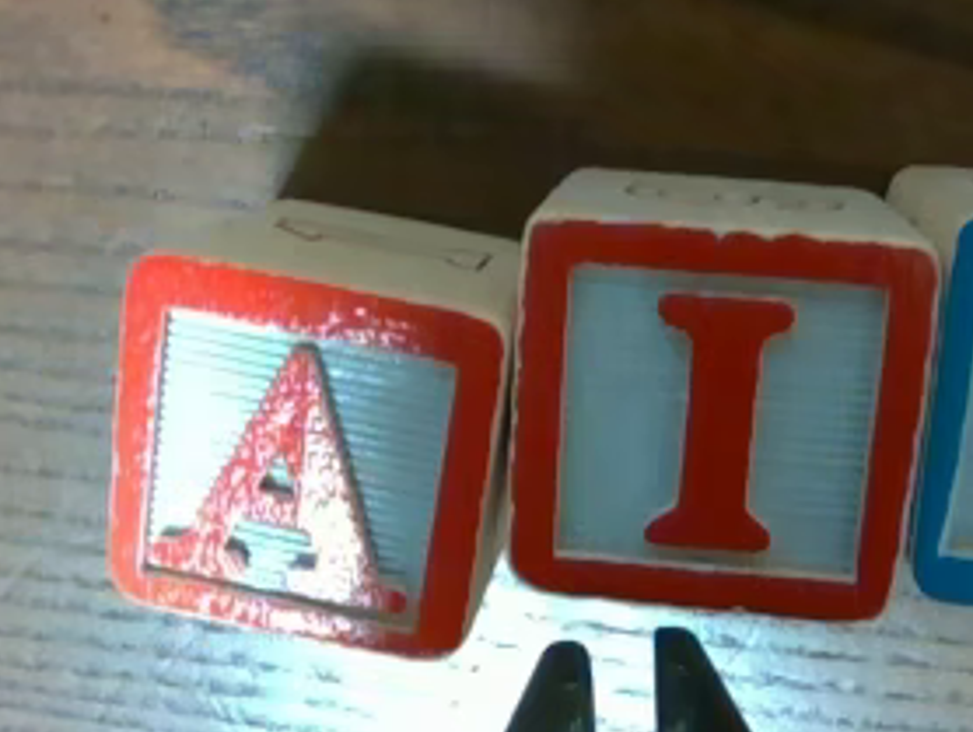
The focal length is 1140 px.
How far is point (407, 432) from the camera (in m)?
0.085
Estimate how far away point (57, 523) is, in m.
0.123
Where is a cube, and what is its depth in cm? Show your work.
Pixel: (316, 327)
Edges: (117, 413), (497, 437)
Size in pixels = sqrt((497 - 117)^2 + (437 - 413)^2) = 381 px
Real size ≈ 2.9 cm
Depth = focal length * real size / size in pixels = 1140 * 2.9 / 381 = 8.7 cm
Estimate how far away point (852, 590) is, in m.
0.085
